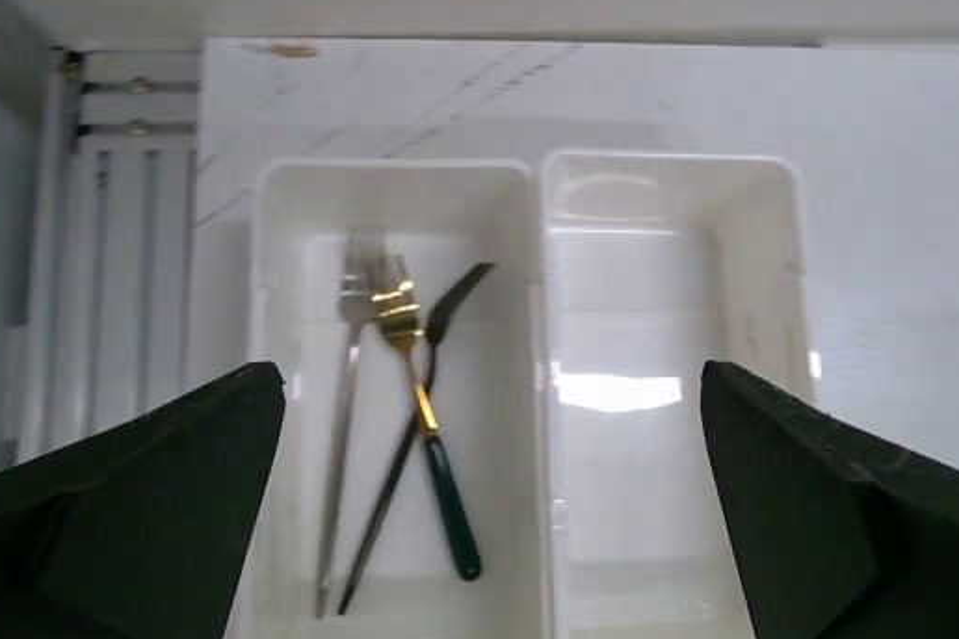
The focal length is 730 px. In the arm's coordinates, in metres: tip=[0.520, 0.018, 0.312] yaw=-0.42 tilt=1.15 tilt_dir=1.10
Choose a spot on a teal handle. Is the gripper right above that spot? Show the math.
Teal handle: pixel (461, 543)
Spot straight below the gripper: (456, 452)
Gap right in the image ≈ 0.004 m
Gap up in the image ≈ -0.051 m
Image right, in the arm's axes = (cos(yaw), sin(yaw)) = (cos(-0.42), sin(-0.42)) = (0.913, -0.408)
Image up, in the arm's axes = (-sin(yaw), cos(yaw)) = (0.408, 0.913)
Move = gap right × image right + gap up × image up = 0.004 × (0.913, -0.408) + (-0.051) × (0.408, 0.913) = (-0.017, -0.048) m
Goal = tip + move = (0.520, 0.018) + (-0.017, -0.048) = (0.503, -0.030) m
Distance to move = √((-0.017)² + (-0.048)²) = 0.051 m
Lined up (within 0.02 m)? 0.051 ≥ 0.02, so no
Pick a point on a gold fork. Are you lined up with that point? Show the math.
Gold fork: pixel (394, 307)
Spot straight below the gripper: (456, 452)
Gap right in the image ≈ -0.037 m
Gap up in the image ≈ 0.084 m
Image right, in the arm's axes = (cos(yaw), sin(yaw)) = (cos(-0.42), sin(-0.42)) = (0.913, -0.408)
Image up, in the arm's axes = (-sin(yaw), cos(yaw)) = (0.408, 0.913)
Move = gap right × image right + gap up × image up = -0.037 × (0.913, -0.408) + 0.084 × (0.408, 0.913) = (0.000, 0.092) m
Goal = tip + move = (0.520, 0.018) + (0.000, 0.092) = (0.520, 0.110) m
Distance to move = √(0.000² + 0.092²) = 0.092 m
Lined up (within 0.02 m)? 0.092 ≥ 0.02, so no
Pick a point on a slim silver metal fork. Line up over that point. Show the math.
Slim silver metal fork: pixel (363, 246)
Spot straight below the gripper: (456, 452)
Gap right in the image ≈ -0.057 m
Gap up in the image ≈ 0.122 m
Image right, in the arm's axes = (cos(yaw), sin(yaw)) = (cos(-0.42), sin(-0.42)) = (0.913, -0.408)
Image up, in the arm's axes = (-sin(yaw), cos(yaw)) = (0.408, 0.913)
Move = gap right × image right + gap up × image up = -0.057 × (0.913, -0.408) + 0.122 × (0.408, 0.913) = (-0.002, 0.135) m
Goal = tip + move = (0.520, 0.018) + (-0.002, 0.135) = (0.518, 0.153) m
Distance to move = √((-0.002)² + 0.135²) = 0.135 m
Already lined up (within 0.02 m)? 0.135 ≥ 0.02, so no
